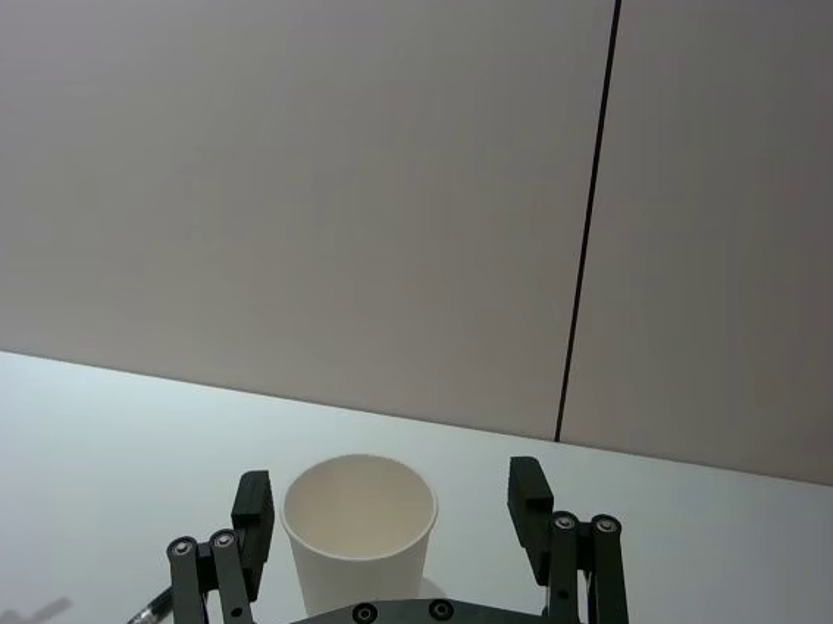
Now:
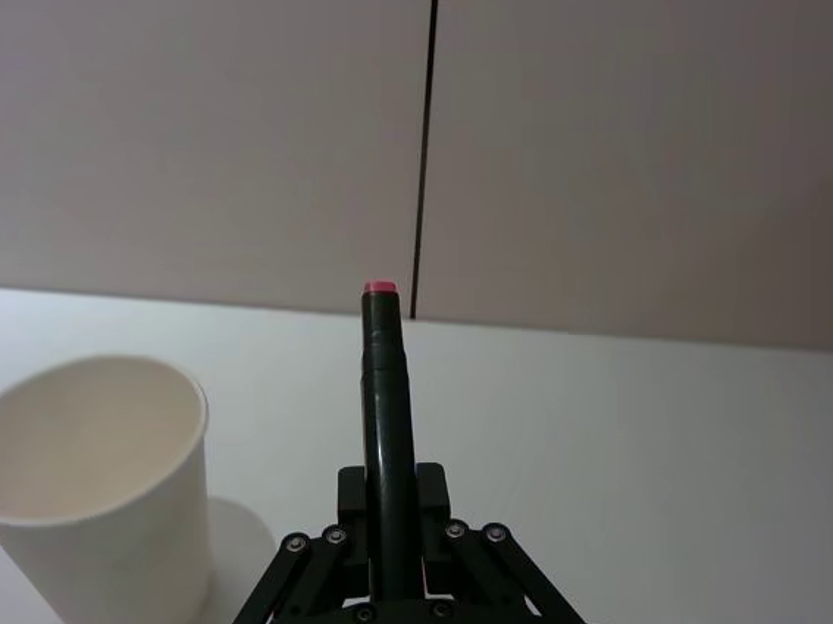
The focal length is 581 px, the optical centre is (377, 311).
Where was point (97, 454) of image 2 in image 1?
[348, 515]
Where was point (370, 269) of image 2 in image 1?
[527, 395]
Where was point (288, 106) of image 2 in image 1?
[476, 269]
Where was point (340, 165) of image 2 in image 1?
[511, 313]
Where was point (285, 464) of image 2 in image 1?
[459, 547]
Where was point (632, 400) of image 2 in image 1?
[761, 534]
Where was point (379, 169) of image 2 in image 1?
[543, 319]
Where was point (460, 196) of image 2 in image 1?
[608, 344]
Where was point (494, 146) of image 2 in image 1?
[638, 308]
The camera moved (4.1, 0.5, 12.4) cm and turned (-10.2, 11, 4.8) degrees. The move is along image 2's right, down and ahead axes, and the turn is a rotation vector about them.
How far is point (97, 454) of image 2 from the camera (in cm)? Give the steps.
In image 1: (348, 515)
Lens distortion: small
Corrected for the turn = (348, 515) rotated by (10.2, -11, -4.8) degrees = (250, 414)
Shift in x = 250 − 97 = 153 px
Pixels from centre = 250 − 377 = -127 px
Depth = (focal length × move right − pixels from centre × move ahead) ÷ shift = (581 × 4.1 − (-127) × 12.4) ÷ 153 = (2382.1 − (-1574.8)) ÷ 153 = 3956.9 ÷ 153 = 25.9 cm
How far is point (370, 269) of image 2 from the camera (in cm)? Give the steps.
In image 1: (527, 395)
Lens distortion: small
Corrected for the turn = (527, 395) rotated by (10.2, -11, -4.8) degrees = (413, 282)
Shift in x = 413 − 370 = 43 px
Pixels from centre = 413 − 377 = 36 px
Depth = (focal length × move right − pixels from centre × move ahead) ÷ shift = (581 × 4.1 − 36 × 12.4) ÷ 43 = (2382.1 − 446.4) ÷ 43 = 1935.7 ÷ 43 = 45.0 cm
